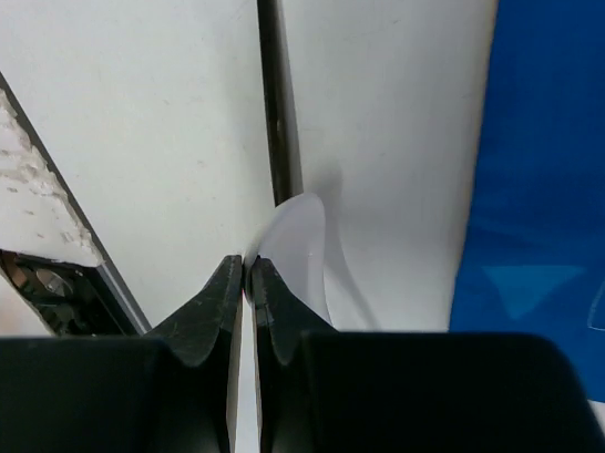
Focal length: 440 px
<question>Depth reading at the placemat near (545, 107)?</question>
<answer>4.6 inches</answer>
<question>Is the fork less than 1 inch from the gripper's fingertips? True or false?</question>
<answer>false</answer>
<question>Identify whether the placemat is left or right of the gripper in the image.</question>
<answer>right</answer>
